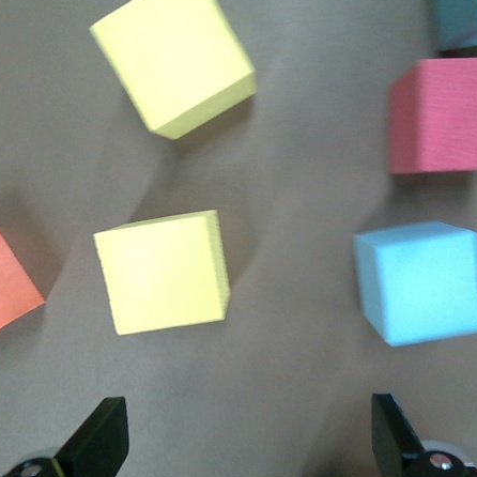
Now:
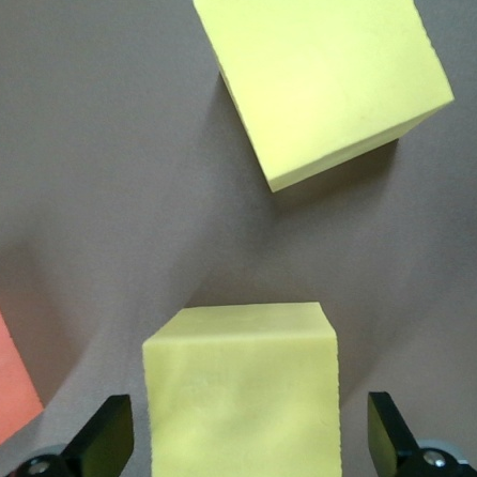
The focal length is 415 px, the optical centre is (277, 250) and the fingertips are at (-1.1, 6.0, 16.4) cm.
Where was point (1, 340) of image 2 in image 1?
[9, 258]
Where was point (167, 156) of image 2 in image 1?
[99, 123]
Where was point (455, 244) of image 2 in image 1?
[298, 162]
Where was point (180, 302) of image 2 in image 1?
[124, 219]
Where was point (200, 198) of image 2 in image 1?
[126, 149]
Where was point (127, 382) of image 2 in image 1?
[96, 276]
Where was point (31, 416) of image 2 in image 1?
[37, 304]
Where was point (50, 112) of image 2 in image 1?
[15, 101]
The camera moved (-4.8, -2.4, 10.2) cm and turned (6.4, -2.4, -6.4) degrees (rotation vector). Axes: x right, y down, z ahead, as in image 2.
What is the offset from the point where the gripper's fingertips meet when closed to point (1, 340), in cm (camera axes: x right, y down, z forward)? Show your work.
Same point in image 1: (9, 258)
Lens distortion: small
With the camera's turn undone = (9, 258) rotated by (-6.4, 2.4, 6.4) degrees = (30, 275)
Disparity in y = 275 − 340 = -65 px
Pixels from centre = 275 − 250 = 25 px
Depth = (focal length × move down − pixels from centre × move ahead) ÷ disparity = (415 × (-2.4) − 25 × 10.2) ÷ (-65) = (-996 − 255) ÷ (-65) = -1251 ÷ (-65) = 19.2 cm
Right of the camera = (x − centre x) × depth ÷ focal length = (1 − 277) × 19.2 ÷ 415 = -12.8 cm
Down from the camera = (y − centre y) × depth ÷ focal length = (340 − 250) × 19.2 ÷ 415 = 4.2 cm
Offset = (right, down, depth) − fingertips = (-12.8, 4.2, 19.2) − (-1.1, 6.0, 16.4) = (-11.7, -1.8, 2.8) cm
Between the fingers? no
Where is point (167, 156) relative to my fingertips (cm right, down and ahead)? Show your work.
Same point in image 1: (99, 123)
Lens distortion: small
With the camera's turn undone = (99, 123) rotated by (-6.4, 2.4, 6.4) degrees = (136, 157)
Disparity in x = 136 − 167 = -31 px
Pixels from centre = 136 − 277 = -141 px
Depth = (focal length × move right − pixels from centre × move ahead) ÷ disparity = (415 × (-4.8) − (-141) × 10.2) ÷ (-31) = (-1992 − (-1438.2)) ÷ (-31) = -553.8 ÷ (-31) = 17.9 cm
Right of the camera = (x − centre x) × depth ÷ focal length = (167 − 277) × 17.9 ÷ 415 = -4.7 cm
Down from the camera = (y − centre y) × depth ÷ focal length = (156 − 250) × 17.9 ÷ 415 = -4.1 cm
Offset = (right, down, depth) − fingertips = (-4.7, -4.1, 17.9) − (-1.1, 6.0, 16.4) = (-3.6, -10.1, 1.5) cm
Between the fingers? no
